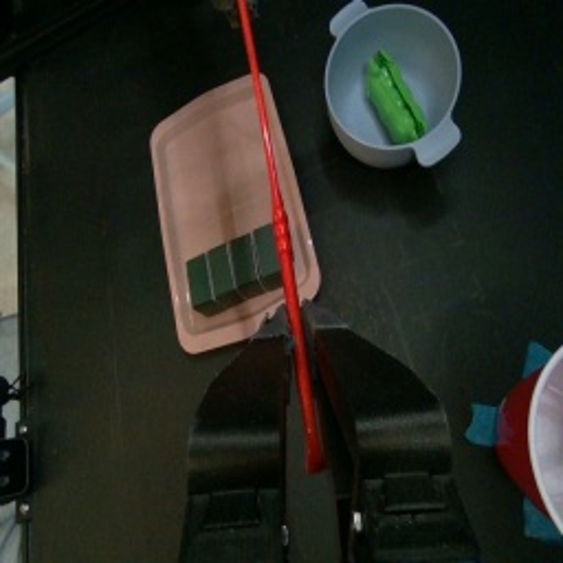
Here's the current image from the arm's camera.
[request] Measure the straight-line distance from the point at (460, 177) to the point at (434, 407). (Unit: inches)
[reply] 13 in
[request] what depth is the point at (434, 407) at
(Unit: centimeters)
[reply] 7 cm
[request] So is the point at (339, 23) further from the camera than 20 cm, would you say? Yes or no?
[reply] Yes
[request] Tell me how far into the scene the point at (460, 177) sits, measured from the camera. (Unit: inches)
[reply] 14 in
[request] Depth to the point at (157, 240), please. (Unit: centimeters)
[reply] 40 cm
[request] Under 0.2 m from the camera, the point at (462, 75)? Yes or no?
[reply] No
